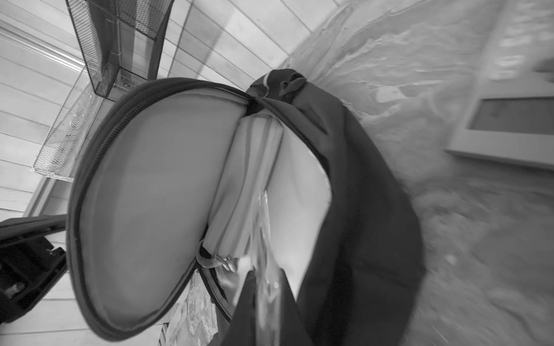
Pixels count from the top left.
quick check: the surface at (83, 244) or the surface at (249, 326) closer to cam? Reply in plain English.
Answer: It looks like the surface at (249, 326) is nearer.
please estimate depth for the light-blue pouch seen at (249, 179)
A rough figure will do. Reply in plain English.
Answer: 26 cm or so.
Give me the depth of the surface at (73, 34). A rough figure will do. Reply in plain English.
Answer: Somewhere near 56 cm.
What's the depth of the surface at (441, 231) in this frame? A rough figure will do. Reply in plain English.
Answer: Roughly 15 cm.
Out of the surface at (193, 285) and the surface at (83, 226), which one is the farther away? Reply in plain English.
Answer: My answer is the surface at (193, 285).
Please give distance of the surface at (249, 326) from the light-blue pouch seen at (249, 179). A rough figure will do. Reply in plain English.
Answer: Approximately 21 cm.
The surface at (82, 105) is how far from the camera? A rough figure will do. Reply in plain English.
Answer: Roughly 56 cm from the viewpoint.
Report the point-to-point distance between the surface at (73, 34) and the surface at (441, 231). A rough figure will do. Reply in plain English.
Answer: roughly 90 cm
